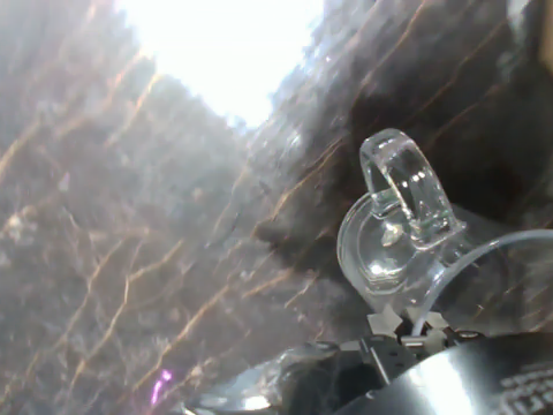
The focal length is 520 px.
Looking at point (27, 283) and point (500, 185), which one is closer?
point (500, 185)

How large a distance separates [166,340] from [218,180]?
0.374 feet

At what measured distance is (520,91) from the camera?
0.298 metres

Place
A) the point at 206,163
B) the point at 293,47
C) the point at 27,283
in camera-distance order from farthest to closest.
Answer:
1. the point at 27,283
2. the point at 206,163
3. the point at 293,47

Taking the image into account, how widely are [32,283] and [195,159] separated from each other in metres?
0.131

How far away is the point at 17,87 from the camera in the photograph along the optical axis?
306mm

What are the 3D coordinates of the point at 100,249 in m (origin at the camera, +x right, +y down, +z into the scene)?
(-0.108, 0.026, 0.332)

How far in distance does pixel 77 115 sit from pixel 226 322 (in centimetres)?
15.5

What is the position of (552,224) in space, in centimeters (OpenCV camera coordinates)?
(17.5, 1.1, 32.1)

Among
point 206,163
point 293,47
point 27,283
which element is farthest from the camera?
point 27,283

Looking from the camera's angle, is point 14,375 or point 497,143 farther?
point 14,375

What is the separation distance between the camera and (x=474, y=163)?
1.020 feet

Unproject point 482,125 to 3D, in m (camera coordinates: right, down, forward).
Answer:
(0.122, -0.049, 0.304)

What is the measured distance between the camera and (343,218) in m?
0.322

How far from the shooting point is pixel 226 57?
0.975 feet

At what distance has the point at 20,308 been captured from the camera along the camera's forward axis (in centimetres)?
34.4

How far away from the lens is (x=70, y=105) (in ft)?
1.010

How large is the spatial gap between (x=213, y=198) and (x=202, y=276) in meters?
0.052

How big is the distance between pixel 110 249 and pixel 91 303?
0.039m

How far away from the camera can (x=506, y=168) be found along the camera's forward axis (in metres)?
0.311

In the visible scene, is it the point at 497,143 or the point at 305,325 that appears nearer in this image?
the point at 497,143

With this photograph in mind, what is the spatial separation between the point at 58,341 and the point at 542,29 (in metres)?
0.352

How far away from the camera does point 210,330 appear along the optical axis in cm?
34.6
